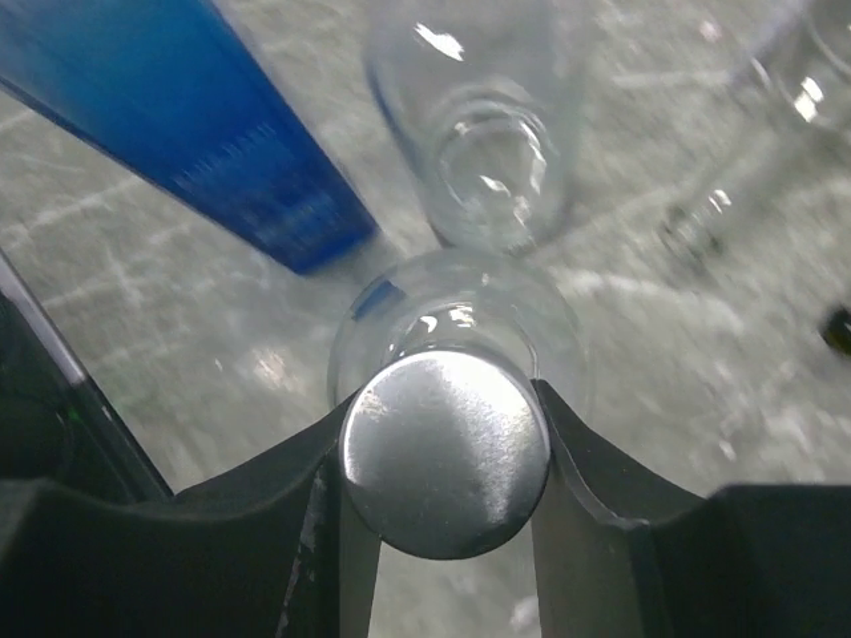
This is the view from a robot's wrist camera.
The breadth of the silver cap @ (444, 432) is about 3.4 cm.
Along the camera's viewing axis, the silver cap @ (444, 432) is 9.4 cm out.
